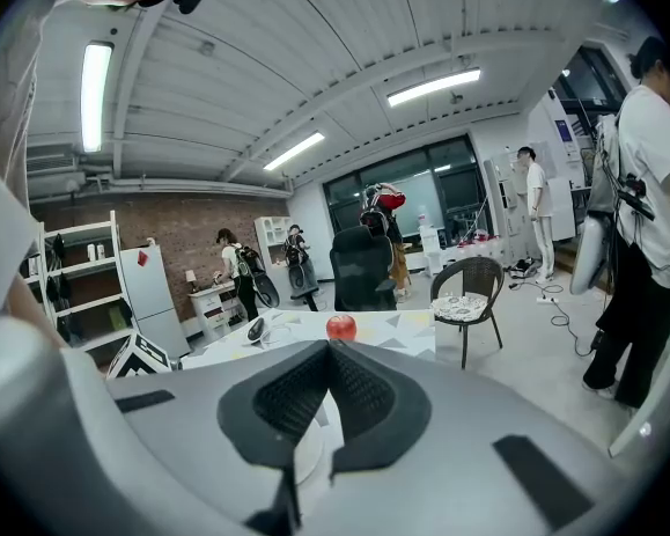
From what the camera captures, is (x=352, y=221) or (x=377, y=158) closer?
(x=377, y=158)

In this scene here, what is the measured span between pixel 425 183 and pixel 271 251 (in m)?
3.68

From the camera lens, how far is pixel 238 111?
1.54 m

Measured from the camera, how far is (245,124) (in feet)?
5.98

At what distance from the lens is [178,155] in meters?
1.84

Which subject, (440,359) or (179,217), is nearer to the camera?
(440,359)

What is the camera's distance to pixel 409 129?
9.045ft

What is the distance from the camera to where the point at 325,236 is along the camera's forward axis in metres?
4.28

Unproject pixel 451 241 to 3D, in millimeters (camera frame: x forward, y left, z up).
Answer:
(3281, -2456, 524)

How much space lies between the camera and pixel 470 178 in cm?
281.7

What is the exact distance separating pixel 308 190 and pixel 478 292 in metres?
4.19

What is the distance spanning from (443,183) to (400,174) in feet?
3.09

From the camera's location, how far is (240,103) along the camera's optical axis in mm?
1424

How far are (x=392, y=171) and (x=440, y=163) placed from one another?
1.05m

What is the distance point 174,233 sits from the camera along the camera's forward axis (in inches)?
88.80

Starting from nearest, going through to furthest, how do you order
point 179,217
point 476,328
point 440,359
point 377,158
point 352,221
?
point 440,359
point 476,328
point 179,217
point 377,158
point 352,221

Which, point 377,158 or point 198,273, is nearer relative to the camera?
point 198,273

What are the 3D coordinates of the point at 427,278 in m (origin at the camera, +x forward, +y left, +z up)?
(2.916, -1.635, -0.200)

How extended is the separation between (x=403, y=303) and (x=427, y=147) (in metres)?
3.32

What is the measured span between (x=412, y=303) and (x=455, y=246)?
6.712 ft

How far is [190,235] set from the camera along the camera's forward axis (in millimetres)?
2498

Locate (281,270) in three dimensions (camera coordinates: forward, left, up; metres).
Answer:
(3.571, 1.114, -0.056)

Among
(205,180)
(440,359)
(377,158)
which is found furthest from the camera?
(377,158)
